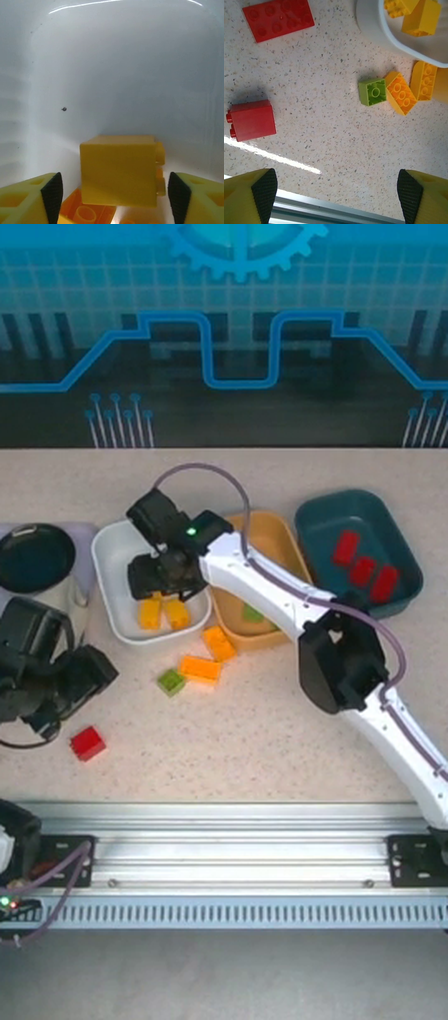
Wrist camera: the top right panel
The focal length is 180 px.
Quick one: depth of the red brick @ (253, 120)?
About 17.9 centimetres
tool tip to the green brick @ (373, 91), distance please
About 18.3 centimetres
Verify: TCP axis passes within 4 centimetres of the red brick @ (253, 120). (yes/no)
No
